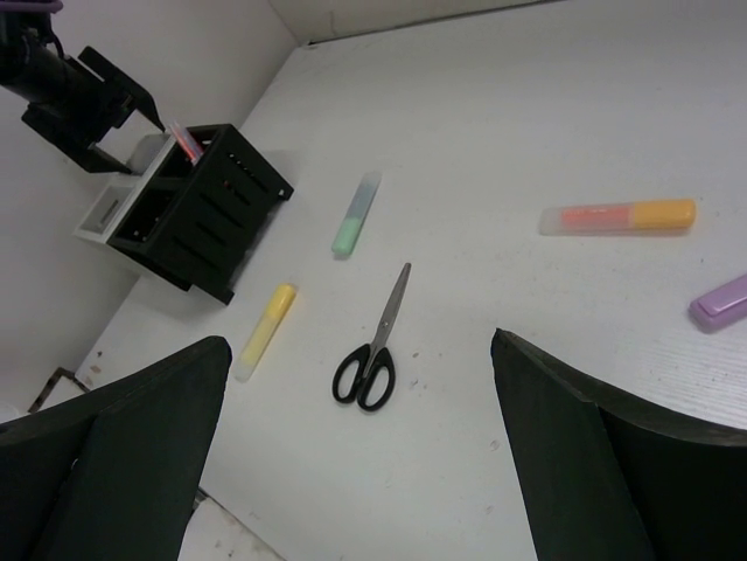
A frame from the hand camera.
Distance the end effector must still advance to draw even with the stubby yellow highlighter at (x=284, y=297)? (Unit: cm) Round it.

25 cm

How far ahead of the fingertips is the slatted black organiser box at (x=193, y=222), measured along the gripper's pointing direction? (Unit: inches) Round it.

13 in

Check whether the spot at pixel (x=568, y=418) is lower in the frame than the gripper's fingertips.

yes

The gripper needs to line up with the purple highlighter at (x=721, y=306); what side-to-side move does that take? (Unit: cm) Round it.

right by 24 cm

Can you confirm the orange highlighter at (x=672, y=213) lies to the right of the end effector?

yes

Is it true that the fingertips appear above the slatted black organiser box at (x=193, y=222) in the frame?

no

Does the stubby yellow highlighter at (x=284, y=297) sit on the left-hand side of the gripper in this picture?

yes

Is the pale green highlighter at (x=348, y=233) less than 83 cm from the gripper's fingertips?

yes

